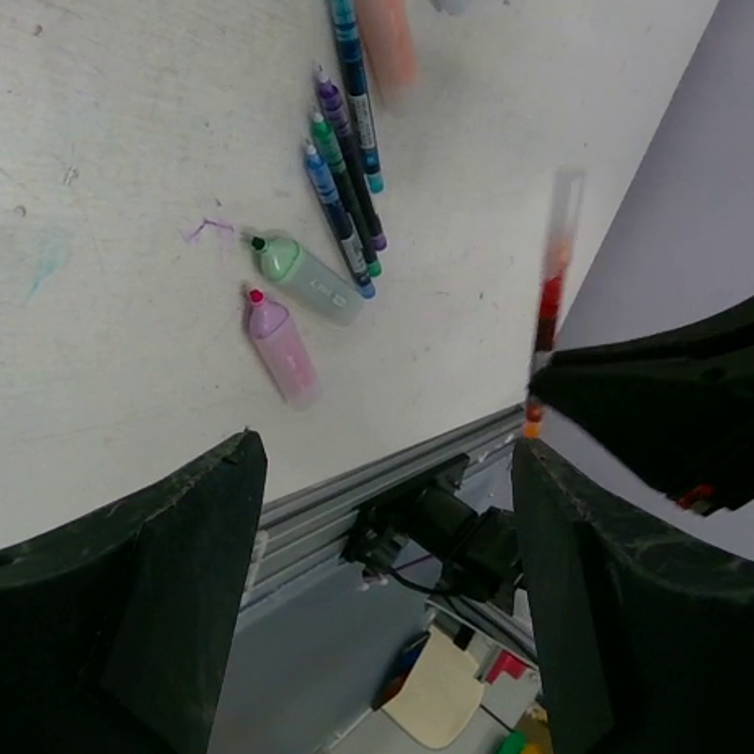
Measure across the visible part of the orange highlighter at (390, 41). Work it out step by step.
True size ≈ 2.2 cm
Edges: (366, 47), (411, 37)
Apparent size = √((411 − 366)² + (47 − 37)²) = 46 px
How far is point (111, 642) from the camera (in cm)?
7.5
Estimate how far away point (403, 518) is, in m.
0.64
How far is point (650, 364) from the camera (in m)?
0.28
